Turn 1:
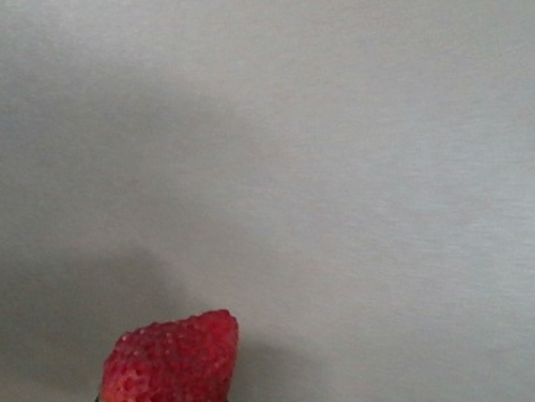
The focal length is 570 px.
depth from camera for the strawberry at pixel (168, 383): It's roughly 12.3 cm from the lens.
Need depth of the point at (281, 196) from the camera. It's roughly 17.8 cm from the lens.
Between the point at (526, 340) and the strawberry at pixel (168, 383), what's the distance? Best guess: 11.6 cm.
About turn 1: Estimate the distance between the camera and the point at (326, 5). The camera is 17.6 cm from the point at (326, 5).
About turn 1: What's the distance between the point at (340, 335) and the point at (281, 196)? About 4.8 cm apart.
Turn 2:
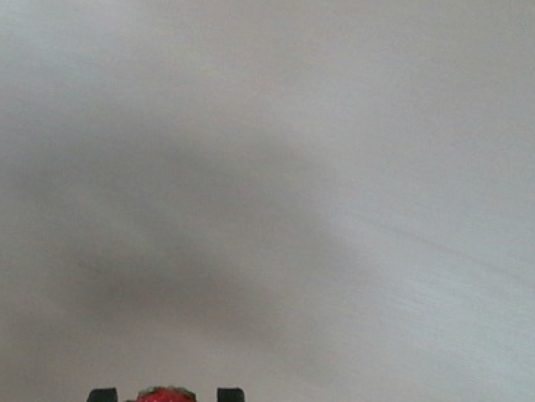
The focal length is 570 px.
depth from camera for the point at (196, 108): 25.4 cm or so.
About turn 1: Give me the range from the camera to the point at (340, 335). Somewhere near 18.1 cm.
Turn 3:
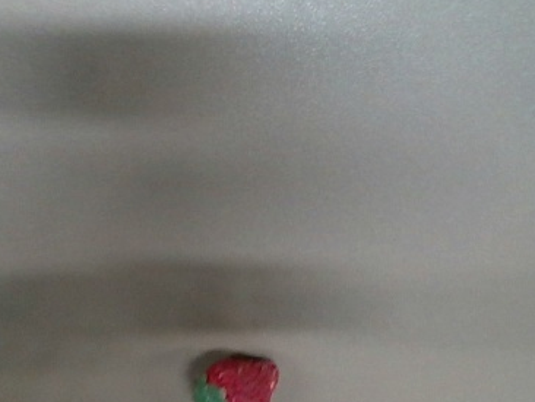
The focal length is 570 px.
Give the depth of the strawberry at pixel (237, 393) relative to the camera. It's roughly 23.4 cm from the lens.
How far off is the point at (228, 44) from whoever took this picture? 20.7 cm.
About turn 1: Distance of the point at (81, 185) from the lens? 17.9 cm.
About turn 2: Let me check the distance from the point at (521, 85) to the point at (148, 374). Straight line: 20.5 cm.
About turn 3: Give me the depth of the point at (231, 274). Somewhere near 23.6 cm.
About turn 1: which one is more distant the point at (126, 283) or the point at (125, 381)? I think the point at (126, 283).
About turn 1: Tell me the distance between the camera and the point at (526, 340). It's roughly 18.1 cm from the lens.
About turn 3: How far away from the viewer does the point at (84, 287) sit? About 23.0 cm.
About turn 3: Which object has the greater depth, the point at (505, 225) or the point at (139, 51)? Looks like the point at (505, 225).
